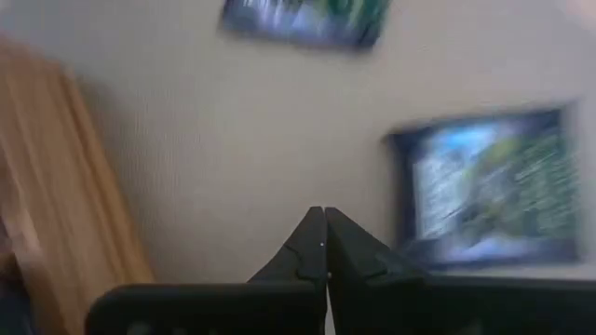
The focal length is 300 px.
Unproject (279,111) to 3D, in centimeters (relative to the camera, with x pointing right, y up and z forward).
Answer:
(-0.7, 2.7, 14.1)

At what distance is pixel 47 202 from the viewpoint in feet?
0.338

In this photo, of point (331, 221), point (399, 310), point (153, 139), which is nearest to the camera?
point (399, 310)

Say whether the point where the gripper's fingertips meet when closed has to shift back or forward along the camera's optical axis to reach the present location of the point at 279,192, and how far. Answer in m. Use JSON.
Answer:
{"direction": "forward", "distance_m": 0.029}

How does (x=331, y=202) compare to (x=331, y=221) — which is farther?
(x=331, y=202)

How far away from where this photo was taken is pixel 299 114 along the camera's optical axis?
14.0 centimetres

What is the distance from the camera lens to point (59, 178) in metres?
0.111

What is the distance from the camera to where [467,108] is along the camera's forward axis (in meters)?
0.133

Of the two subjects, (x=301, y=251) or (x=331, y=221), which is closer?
(x=301, y=251)

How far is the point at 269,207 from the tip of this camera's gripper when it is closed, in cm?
3.6

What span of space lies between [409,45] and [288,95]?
6.0cm

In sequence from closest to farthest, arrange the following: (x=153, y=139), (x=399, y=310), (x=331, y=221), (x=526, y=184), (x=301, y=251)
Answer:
(x=399, y=310) → (x=301, y=251) → (x=331, y=221) → (x=526, y=184) → (x=153, y=139)

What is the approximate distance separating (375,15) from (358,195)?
3.29 inches

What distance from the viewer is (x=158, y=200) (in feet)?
0.470

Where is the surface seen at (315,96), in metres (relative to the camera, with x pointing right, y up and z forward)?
(0.009, 0.034, 0.140)

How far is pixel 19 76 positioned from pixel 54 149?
1.16 inches

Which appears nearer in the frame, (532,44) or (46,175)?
(46,175)

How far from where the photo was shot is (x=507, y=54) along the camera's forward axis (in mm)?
134

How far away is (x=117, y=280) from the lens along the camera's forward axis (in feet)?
0.393

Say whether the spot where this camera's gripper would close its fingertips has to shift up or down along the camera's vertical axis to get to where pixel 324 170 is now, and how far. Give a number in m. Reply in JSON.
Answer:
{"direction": "up", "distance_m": 0.018}

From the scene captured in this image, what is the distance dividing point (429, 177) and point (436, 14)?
78 mm

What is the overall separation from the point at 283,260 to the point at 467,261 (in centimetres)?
9.4

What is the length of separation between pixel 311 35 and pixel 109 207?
0.119m

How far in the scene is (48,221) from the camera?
10.1cm

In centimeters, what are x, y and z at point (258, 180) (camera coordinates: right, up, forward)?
(-1.7, -0.5, 13.9)

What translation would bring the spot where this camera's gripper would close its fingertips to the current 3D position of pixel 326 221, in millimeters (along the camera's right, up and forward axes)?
(-1, 3, -17)

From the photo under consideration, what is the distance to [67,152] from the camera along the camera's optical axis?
119 millimetres
